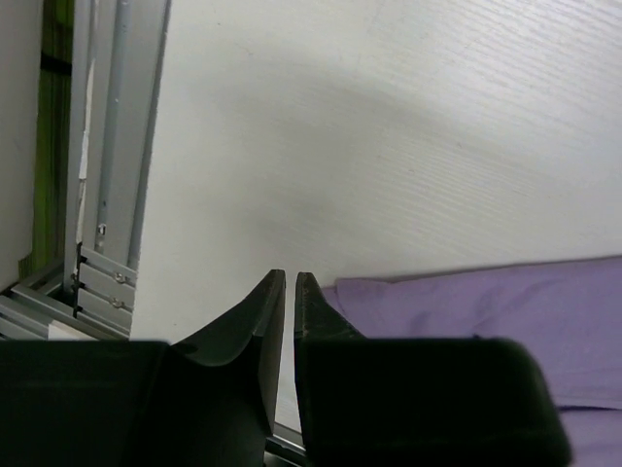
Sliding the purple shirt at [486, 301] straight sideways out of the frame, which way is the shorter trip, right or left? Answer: right
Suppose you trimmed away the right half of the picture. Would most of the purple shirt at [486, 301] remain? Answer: no
